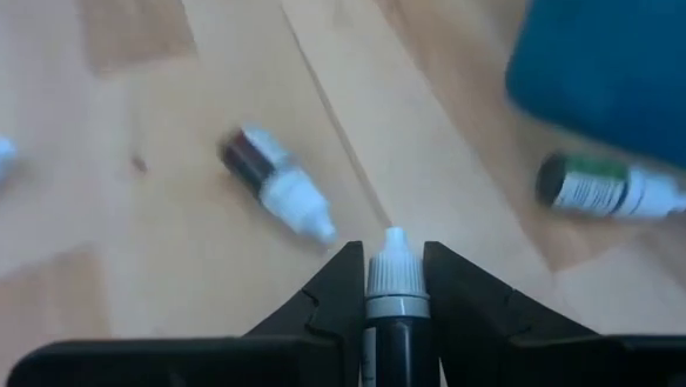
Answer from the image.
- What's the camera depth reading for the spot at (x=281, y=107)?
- 157 millimetres
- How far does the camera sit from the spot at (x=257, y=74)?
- 164 millimetres
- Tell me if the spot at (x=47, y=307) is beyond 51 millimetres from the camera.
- yes
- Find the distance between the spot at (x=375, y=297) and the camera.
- 88 millimetres
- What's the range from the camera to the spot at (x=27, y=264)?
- 128 millimetres
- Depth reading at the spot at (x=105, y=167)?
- 144 millimetres
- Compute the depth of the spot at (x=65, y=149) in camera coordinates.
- 147 millimetres
